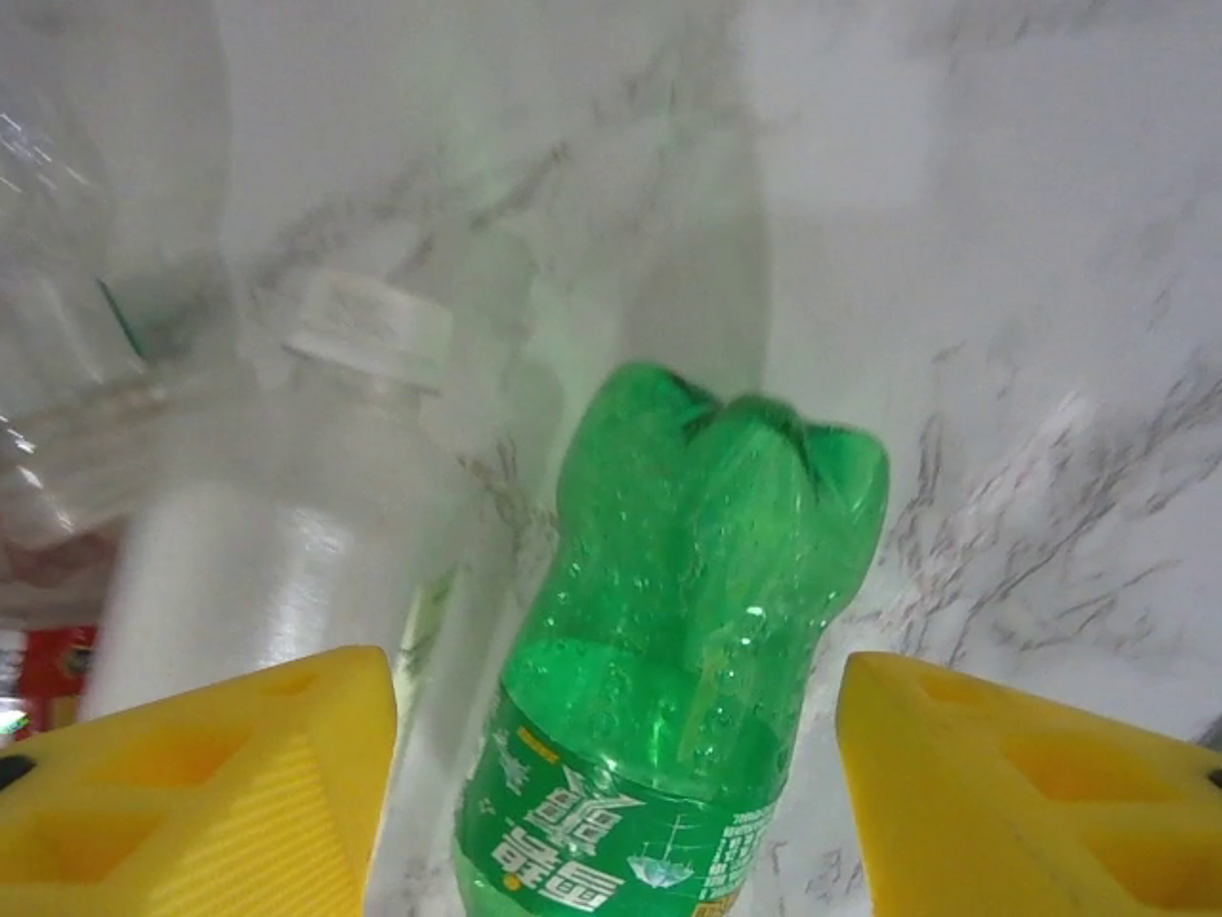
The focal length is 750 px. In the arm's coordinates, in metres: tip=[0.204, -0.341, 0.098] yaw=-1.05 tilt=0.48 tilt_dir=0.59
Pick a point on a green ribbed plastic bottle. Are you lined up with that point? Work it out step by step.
Green ribbed plastic bottle: pixel (692, 612)
Where the gripper would land: (625, 615)
Offset right in the picture ≈ 0.011 m
Offset up in the picture ≈ 0.002 m
Picture right, in the arm's axes = (cos(yaw), sin(yaw)) = (cos(-1.05), sin(-1.05)) = (0.498, -0.867)
Picture up, in the arm's axes = (-sin(yaw), cos(yaw)) = (0.867, 0.498)
Move = offset right × picture right + offset up × picture up = 0.011 × (0.498, -0.867) + 0.002 × (0.867, 0.498) = (0.007, -0.009) m
Goal = tip + move = (0.204, -0.341) + (0.007, -0.009) = (0.211, -0.350) m
Distance to move = √(0.007² + (-0.009)²) = 0.011 m
Lined up (within 0.02 m)? 0.011 < 0.02, so yes
